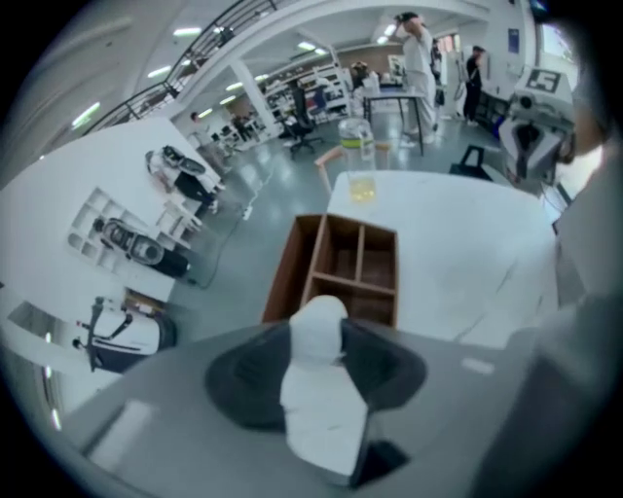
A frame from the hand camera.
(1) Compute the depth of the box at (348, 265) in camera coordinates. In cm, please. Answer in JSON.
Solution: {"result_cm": 29.1}
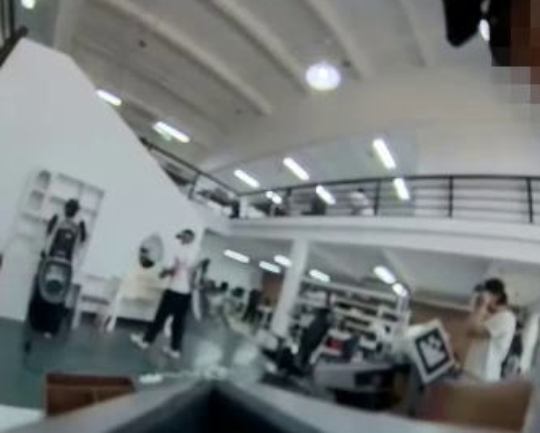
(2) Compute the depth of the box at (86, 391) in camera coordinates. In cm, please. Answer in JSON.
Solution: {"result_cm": 29.7}
